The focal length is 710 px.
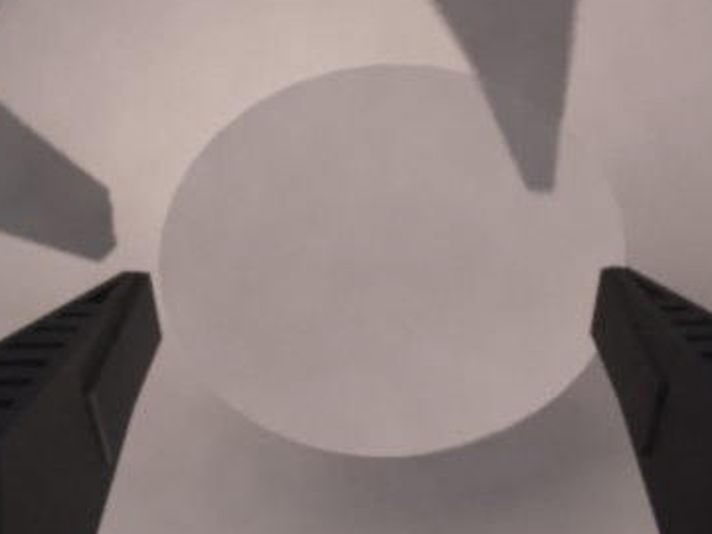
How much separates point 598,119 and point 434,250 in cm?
3.6

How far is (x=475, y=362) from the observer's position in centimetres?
14.1

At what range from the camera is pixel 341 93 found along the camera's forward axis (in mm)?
112

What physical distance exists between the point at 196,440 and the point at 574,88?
0.098 metres

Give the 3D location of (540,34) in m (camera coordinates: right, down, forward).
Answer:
(0.027, -0.034, 0.101)

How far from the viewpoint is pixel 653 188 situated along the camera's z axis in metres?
0.117

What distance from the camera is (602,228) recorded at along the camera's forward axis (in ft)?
0.409

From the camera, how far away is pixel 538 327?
0.136 meters

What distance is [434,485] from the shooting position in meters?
0.155

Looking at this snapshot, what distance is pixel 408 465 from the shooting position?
0.155 m

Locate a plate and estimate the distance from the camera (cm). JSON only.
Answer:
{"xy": [390, 194], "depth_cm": 12.2}

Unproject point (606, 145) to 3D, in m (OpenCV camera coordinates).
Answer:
(0.041, -0.020, 0.115)

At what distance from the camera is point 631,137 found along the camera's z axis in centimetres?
11.2
